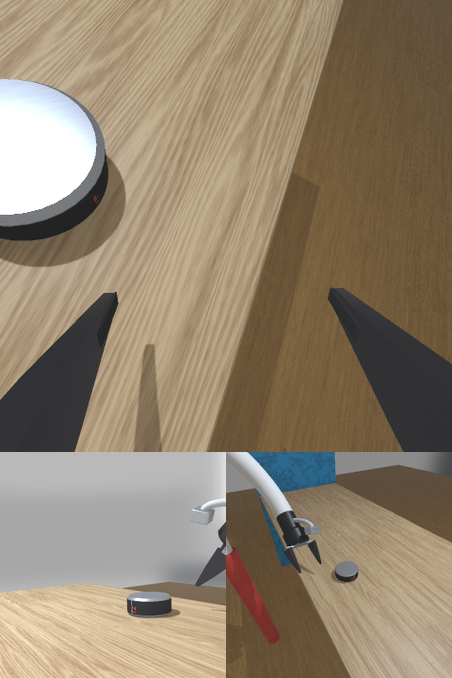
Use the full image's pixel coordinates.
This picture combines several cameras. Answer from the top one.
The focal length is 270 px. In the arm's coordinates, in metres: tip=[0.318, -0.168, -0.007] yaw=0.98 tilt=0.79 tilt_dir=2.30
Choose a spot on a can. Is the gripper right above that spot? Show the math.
Can: pixel (10, 158)
Spot straight below the gripper: (193, 303)
Offset right in the picture: about -0.097 m
Offset up in the picture: about 0.066 m
Picture right, in the arm's axes = (cos(yaw), sin(yaw)) = (cos(0.98), sin(0.98)) = (0.557, 0.830)
Picture up, in the arm's axes = (-sin(yaw), cos(yaw)) = (-0.830, 0.557)
Move = offset right * picture right + offset up * picture up = -0.097 * (0.557, 0.830) + 0.066 * (-0.830, 0.557) = (-0.109, -0.044) m
Goal = tip + move = (0.318, -0.168) + (-0.109, -0.044) = (0.209, -0.212) m
Distance to move = sqrt((-0.109)^2 + (-0.044)^2) = 0.118 m
Lined up (within 0.02 m)? 0.118 >= 0.02, so no
